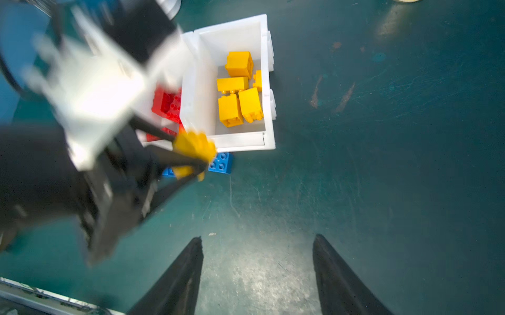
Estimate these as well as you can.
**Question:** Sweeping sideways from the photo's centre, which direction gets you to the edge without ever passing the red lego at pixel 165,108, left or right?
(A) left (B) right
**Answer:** B

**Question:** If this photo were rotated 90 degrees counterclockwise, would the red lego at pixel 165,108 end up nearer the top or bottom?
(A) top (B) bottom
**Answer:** B

